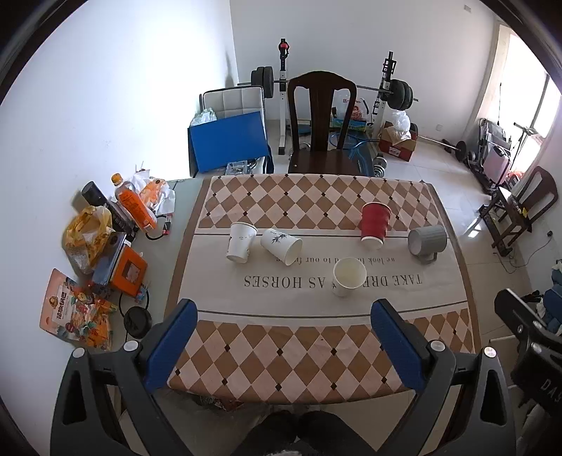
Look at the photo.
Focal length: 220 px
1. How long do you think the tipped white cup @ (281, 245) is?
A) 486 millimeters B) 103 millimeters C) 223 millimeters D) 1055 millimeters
B
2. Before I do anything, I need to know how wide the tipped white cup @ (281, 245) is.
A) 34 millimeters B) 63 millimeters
B
